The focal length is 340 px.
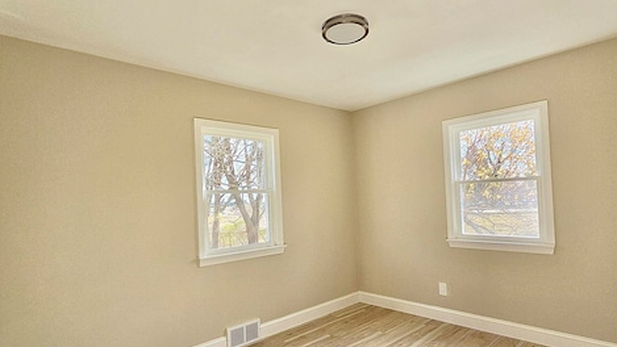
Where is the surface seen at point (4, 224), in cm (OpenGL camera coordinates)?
(-193, -33, -221)

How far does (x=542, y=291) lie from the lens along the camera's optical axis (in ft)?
9.46

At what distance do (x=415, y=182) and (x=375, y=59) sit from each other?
154cm

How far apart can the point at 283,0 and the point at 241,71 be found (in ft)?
3.77

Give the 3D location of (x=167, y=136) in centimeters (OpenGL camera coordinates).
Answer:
(-119, 31, -297)

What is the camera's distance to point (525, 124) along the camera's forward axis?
3.09 meters

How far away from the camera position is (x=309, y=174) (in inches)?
159

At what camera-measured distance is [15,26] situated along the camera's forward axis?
7.46 feet

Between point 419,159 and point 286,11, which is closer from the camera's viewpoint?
point 286,11

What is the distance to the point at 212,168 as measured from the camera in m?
3.28

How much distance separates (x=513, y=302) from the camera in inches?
120

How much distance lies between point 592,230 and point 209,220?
3.28 m

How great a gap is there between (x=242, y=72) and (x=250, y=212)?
1.35 metres

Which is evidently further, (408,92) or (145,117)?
(408,92)

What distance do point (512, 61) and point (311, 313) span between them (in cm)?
324

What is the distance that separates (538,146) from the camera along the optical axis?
2.98 metres

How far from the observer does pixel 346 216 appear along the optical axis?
4.41 metres

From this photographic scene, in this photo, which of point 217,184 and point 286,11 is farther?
point 217,184

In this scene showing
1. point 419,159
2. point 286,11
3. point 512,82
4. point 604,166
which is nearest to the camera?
point 286,11

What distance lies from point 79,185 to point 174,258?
90 centimetres

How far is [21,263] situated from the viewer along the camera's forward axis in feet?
7.38

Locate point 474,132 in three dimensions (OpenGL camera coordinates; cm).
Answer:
(169, 41, -344)

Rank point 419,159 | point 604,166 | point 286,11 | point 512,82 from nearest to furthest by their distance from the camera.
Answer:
point 286,11
point 604,166
point 512,82
point 419,159
